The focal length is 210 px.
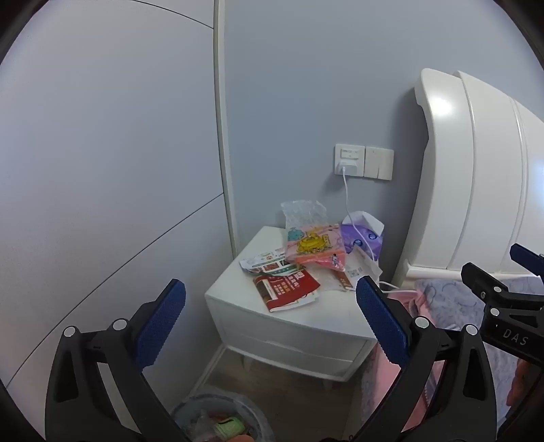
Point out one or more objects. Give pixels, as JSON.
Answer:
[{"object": "bin", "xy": [218, 418]}]

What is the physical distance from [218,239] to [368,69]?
70.2 centimetres

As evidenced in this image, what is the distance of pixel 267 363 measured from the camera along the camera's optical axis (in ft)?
1.77

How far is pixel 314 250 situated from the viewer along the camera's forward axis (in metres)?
0.52

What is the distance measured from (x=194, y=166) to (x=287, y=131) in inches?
11.05

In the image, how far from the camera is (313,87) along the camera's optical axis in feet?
1.59

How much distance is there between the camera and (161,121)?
0.39 metres

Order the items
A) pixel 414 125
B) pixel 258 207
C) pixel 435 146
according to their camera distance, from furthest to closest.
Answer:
pixel 258 207
pixel 414 125
pixel 435 146

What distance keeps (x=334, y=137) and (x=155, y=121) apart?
1.510 ft

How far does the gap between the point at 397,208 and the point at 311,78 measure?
1.492ft

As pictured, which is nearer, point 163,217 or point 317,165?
point 163,217

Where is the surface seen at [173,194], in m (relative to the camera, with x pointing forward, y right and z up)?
(0.472, -0.241, 0.067)

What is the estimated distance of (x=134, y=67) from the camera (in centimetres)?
26.9

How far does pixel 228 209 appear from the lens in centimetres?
71.0

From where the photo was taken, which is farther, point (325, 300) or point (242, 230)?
point (242, 230)

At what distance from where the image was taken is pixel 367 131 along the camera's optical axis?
19.43 inches

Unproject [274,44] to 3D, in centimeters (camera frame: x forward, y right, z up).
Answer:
(44.8, 0.8, 51.7)

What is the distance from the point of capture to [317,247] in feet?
1.73
